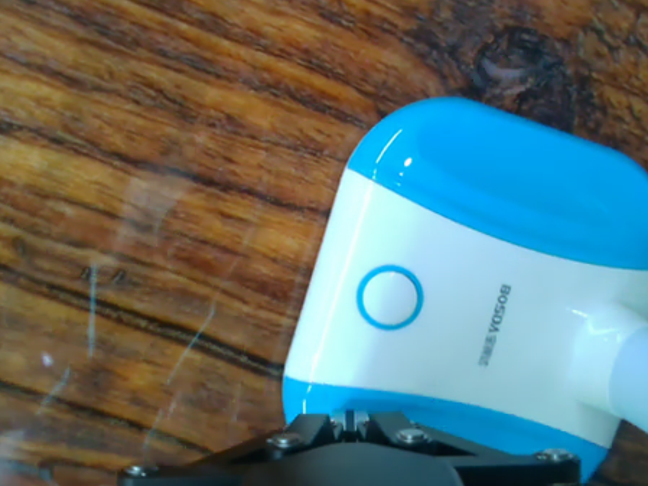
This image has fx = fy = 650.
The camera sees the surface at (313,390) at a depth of 10in.
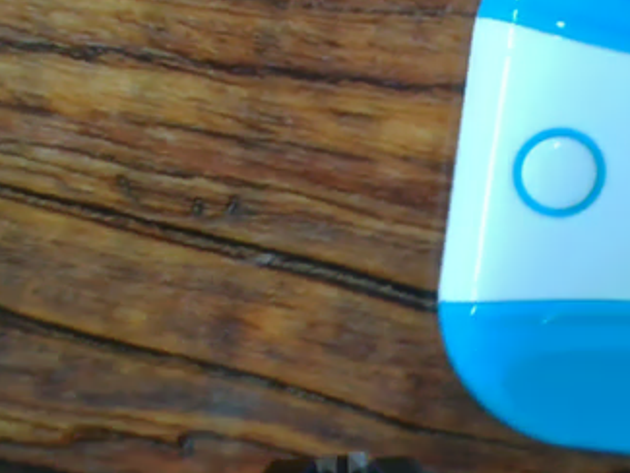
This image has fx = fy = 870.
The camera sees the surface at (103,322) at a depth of 12in.
